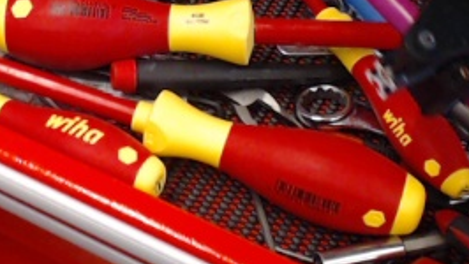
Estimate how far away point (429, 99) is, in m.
0.377
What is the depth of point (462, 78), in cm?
34.4
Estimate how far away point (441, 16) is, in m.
0.325
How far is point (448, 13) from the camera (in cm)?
32.7
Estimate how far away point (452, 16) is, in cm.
32.6
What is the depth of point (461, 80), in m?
0.345
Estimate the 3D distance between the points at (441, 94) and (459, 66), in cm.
1.8
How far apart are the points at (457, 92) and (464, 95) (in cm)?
0.5
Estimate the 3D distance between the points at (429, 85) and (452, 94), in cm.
2.3
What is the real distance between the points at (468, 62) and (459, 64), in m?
0.004
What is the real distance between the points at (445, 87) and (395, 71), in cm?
3.2
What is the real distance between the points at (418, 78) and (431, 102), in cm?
3.7
